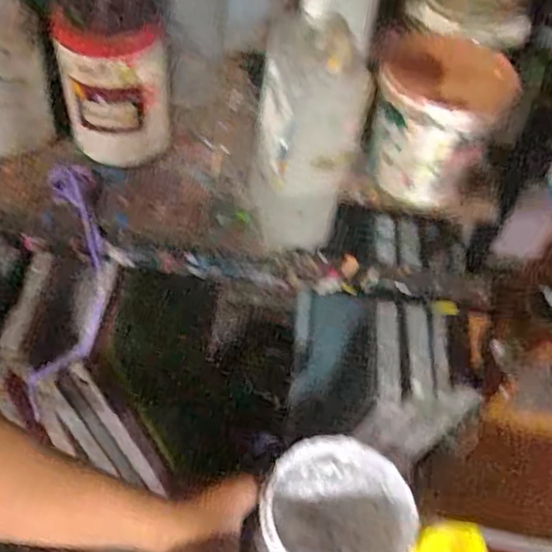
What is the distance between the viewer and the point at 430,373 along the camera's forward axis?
29.06 inches

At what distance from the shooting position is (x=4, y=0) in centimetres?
57.5

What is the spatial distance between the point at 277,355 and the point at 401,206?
1.155 feet

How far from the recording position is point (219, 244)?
635 millimetres

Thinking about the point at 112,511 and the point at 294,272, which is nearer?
the point at 112,511

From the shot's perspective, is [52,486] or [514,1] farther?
[514,1]

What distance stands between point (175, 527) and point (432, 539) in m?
0.178

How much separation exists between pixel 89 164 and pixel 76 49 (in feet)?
0.411

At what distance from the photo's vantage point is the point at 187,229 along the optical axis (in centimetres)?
64.5

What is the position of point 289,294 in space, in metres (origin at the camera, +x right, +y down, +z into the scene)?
(0.018, 0.028, 0.911)

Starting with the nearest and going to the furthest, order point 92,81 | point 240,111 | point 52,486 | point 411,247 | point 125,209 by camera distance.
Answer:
point 52,486 → point 92,81 → point 125,209 → point 240,111 → point 411,247

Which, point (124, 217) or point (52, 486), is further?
point (124, 217)

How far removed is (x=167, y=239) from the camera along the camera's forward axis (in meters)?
0.632

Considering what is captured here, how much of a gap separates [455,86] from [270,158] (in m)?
0.271

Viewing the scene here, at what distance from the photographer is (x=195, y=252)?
62.7 centimetres

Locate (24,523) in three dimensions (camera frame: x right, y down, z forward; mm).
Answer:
(-159, 156, 385)

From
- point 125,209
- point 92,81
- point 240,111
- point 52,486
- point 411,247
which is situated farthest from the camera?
point 411,247

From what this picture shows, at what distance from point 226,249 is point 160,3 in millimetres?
280

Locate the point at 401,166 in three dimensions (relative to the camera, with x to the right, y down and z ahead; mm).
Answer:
(125, -110, 641)

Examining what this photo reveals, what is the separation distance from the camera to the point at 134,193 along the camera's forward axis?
0.655m

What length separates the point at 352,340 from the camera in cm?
90.0

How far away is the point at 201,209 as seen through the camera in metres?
0.655

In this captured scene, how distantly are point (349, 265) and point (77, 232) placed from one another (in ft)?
0.906
